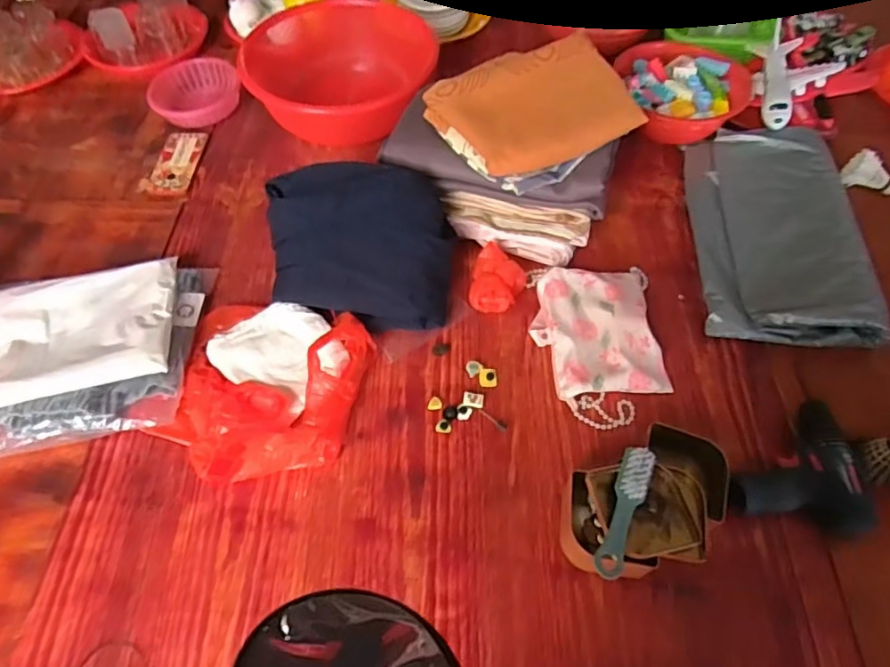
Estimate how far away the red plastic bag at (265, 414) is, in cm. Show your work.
Edge pixels: (144, 430), (345, 430)
Real size across the line of sight ≈ 26.2 cm
Apparent size = 345 - 144 = 201 px
Focal length ≈ 590 px
Distance from the camera = focal length × real size / apparent size = 590 × 26.2 / 201 = 76.9 cm
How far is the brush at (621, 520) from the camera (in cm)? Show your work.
Edge pixels: (642, 446), (605, 579)
Real size across the line of sight ≈ 14.6 cm
Apparent size = √((642 - 605)² + (579 - 446)²) = 138 px
Distance from the camera = focal length × real size / apparent size = 590 × 14.6 / 138 = 62.4 cm
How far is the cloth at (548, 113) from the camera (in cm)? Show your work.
Edge pixels: (449, 143), (619, 75)
Real size across the line of sight ≈ 26.7 cm
Apparent size = √((619 - 449)² + (143 - 75)²) = 183 px
Distance from the camera = focal length × real size / apparent size = 590 × 26.7 / 183 = 86.1 cm
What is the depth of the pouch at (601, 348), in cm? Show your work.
Edge pixels: (600, 271), (600, 430)
Real size across the line of sight ≈ 21.9 cm
Apparent size = 430 - 271 = 159 px
Distance from the camera = focal length × real size / apparent size = 590 × 21.9 / 159 = 81.3 cm
